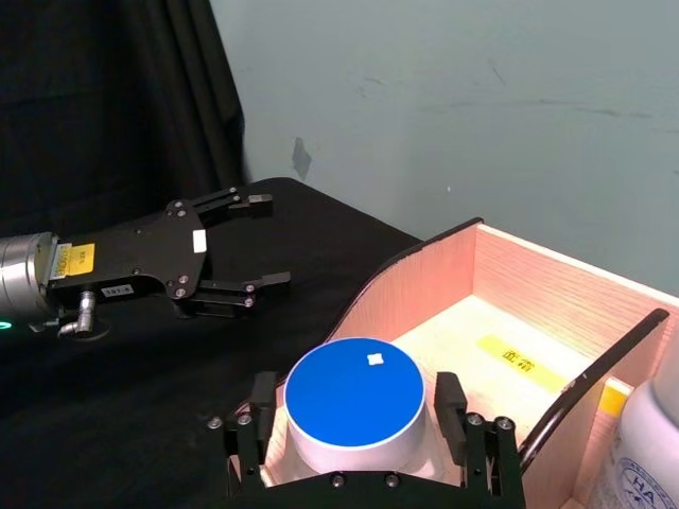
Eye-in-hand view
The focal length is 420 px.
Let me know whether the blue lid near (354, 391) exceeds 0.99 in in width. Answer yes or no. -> Yes
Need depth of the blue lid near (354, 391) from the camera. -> ~5.4 in
